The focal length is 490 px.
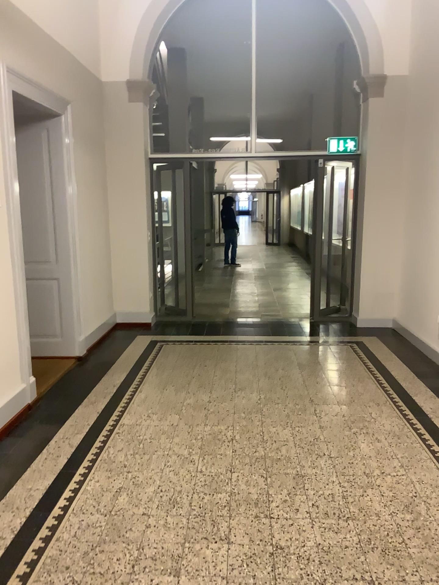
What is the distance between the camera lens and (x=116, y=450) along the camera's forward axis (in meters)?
3.07

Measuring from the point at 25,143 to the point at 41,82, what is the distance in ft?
1.79

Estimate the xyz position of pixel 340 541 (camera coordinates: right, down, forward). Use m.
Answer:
(0.56, 1.17, 2.23)

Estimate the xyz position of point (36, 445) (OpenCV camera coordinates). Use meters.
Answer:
(-1.17, 1.02, 3.12)

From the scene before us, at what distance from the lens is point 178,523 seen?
2.36m

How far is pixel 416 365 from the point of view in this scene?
4453mm

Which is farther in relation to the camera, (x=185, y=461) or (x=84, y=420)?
(x=84, y=420)

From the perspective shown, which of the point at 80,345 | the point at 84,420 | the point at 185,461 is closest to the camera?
the point at 185,461

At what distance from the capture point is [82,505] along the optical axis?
251cm

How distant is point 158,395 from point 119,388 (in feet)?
1.22

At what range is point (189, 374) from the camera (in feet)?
14.5

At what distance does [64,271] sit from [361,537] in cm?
353

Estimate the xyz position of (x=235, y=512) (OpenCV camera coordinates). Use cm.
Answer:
(8, 113, 244)

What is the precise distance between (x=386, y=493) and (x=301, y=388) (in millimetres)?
1515

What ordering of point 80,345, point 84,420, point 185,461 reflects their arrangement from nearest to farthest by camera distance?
point 185,461
point 84,420
point 80,345

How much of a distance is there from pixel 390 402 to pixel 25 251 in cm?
352

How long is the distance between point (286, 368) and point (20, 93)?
3173mm

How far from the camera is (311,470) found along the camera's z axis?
2811mm

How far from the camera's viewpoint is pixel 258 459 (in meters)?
2.94

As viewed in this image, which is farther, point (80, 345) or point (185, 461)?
point (80, 345)

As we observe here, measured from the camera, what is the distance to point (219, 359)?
16.0ft

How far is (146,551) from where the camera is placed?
7.15 feet
